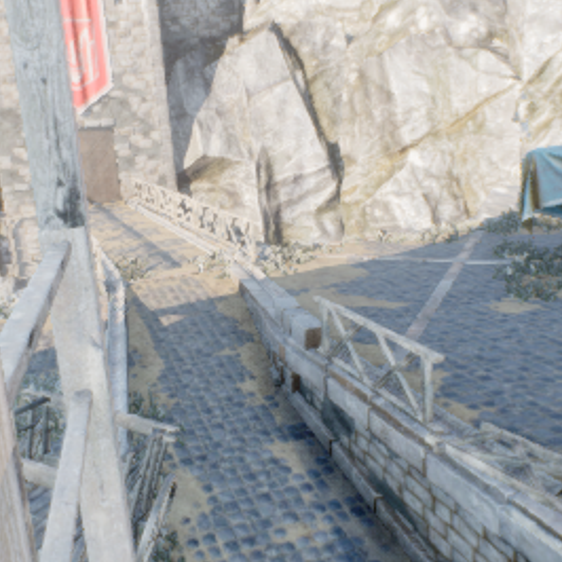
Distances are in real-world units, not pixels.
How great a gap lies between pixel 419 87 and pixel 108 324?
77.1 ft

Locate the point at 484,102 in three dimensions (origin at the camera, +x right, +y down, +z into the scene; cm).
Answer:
(885, -803, 3116)

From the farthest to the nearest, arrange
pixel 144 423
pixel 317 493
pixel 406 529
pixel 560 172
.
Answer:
pixel 560 172 → pixel 317 493 → pixel 406 529 → pixel 144 423

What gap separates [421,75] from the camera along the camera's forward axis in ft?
108

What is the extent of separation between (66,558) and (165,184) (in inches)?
1365

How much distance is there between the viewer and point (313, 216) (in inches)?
1402

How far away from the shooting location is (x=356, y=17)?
121 ft

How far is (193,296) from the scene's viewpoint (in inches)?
678

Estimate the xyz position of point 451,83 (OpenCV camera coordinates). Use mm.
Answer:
(7663, -9242, 32248)

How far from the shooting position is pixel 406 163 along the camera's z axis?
3265 centimetres

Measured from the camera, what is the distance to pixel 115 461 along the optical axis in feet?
12.7

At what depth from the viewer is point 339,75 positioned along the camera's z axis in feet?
121

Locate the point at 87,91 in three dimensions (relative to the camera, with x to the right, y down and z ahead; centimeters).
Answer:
(-995, -965, 3317)

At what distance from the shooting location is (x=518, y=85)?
30.3 m

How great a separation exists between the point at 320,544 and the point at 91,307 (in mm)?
7299

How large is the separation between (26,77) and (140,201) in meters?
31.1

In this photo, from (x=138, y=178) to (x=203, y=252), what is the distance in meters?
15.9

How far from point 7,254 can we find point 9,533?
3600 centimetres

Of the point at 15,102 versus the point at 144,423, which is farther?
the point at 15,102

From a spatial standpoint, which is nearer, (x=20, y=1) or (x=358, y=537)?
(x=20, y=1)

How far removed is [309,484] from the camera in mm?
10924

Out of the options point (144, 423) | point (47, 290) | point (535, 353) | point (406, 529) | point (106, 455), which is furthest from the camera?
point (535, 353)
